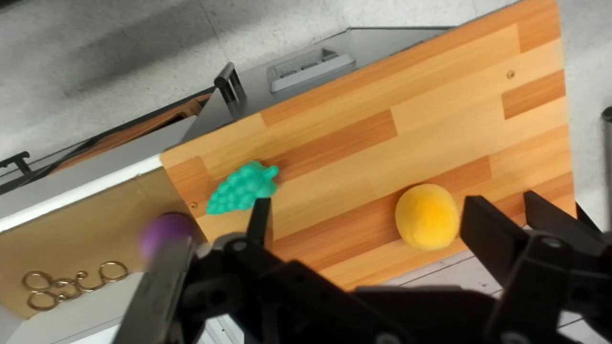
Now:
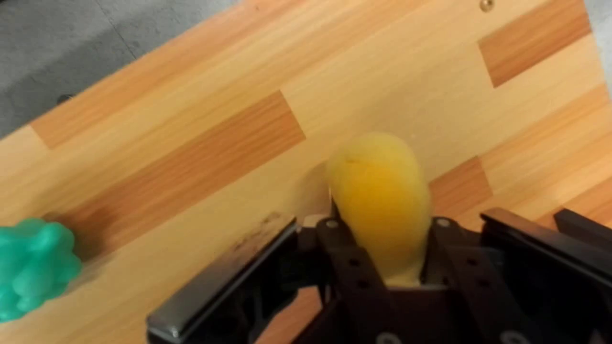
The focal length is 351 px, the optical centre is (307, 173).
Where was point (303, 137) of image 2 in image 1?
[396, 134]
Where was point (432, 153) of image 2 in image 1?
[463, 151]
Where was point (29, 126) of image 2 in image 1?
[259, 113]
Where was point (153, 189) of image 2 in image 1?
[312, 152]
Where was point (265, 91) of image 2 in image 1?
[382, 108]
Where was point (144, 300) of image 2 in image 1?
[293, 210]
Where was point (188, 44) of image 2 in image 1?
[349, 80]
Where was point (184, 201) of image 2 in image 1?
[326, 160]
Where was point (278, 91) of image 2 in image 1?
[389, 109]
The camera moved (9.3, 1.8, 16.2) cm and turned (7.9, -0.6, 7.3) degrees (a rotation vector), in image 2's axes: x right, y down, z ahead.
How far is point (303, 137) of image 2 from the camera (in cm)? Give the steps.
Same point in image 1: (396, 134)
Lens distortion: small
With the camera's turn undone = (396, 134) rotated by (-7.9, 0.6, -7.3) degrees = (397, 171)
Disparity in x = 397 − 303 = 94 px
Pixels from centre = 397 − 307 = 90 px
Depth = (focal length × move right − pixels from centre × move ahead) / disparity = (351 × 9.3 − 90 × 16.2) / 94 = (3264.3 − 1458) / 94 = 1806.3 / 94 = 19.2 cm
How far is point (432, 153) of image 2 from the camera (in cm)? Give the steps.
Same point in image 1: (463, 151)
Lens distortion: small
With the camera's turn undone = (463, 151) rotated by (-7.9, 0.6, -7.3) degrees = (466, 179)
Disparity in x = 466 − 432 = 34 px
Pixels from centre = 466 − 307 = 159 px
Depth = (focal length × move right − pixels from centre × move ahead) / disparity = (351 × 9.3 − 159 × 16.2) / 34 = (3264.3 − 2575.8) / 34 = 688.5 / 34 = 20.2 cm
